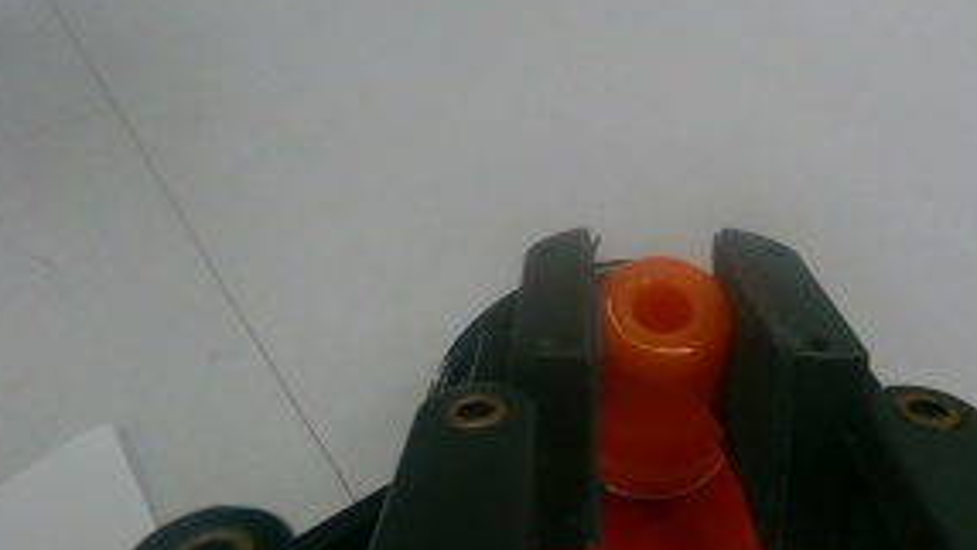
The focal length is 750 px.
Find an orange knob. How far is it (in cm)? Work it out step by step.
Location: (664, 302)
Edges: (661, 497), (667, 262)
Apparent size = sqrt((667 - 661)^2 + (497 - 262)^2) = 235 px
Real size: about 3.0 cm
Distance = focal length * real size / apparent size = 750 * 3.0 / 235 = 9.6 cm
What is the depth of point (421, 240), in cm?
16.2
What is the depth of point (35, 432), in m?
0.130
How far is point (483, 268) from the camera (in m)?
0.157
